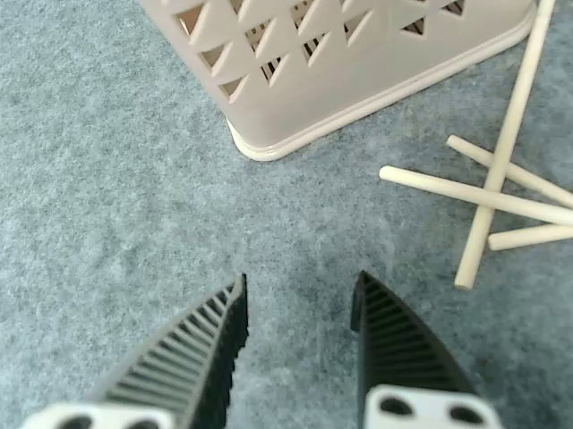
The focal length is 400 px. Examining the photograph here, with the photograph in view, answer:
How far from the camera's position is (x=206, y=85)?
13.3 cm

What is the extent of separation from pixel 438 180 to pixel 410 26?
0.183 feet

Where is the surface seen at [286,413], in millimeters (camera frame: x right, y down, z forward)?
(0, 70, 143)

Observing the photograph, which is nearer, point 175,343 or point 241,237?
point 175,343

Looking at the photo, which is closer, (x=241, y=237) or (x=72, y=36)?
(x=241, y=237)

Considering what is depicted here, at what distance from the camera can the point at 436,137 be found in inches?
6.34

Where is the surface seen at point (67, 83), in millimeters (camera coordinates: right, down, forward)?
(-126, -76, 233)

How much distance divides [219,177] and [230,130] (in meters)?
0.02

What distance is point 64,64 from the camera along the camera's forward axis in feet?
0.79

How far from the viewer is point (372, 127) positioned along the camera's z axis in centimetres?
17.0

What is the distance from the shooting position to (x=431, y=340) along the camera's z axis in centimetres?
9.1

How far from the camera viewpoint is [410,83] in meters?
0.17

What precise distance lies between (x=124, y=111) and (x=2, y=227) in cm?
8.8

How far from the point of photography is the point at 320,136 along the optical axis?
174 millimetres

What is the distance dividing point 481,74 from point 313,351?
0.421 ft

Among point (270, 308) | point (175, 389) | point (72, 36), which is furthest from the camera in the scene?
point (72, 36)

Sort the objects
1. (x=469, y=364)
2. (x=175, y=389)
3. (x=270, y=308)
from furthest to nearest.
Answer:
(x=270, y=308), (x=469, y=364), (x=175, y=389)

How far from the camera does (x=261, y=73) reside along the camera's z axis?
133 millimetres

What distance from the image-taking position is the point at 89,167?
20.7cm

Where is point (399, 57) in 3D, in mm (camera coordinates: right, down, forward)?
(42, -59, 150)

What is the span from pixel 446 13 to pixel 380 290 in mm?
98

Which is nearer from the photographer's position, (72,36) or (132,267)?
(132,267)

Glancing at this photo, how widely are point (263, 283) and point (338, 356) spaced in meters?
0.04
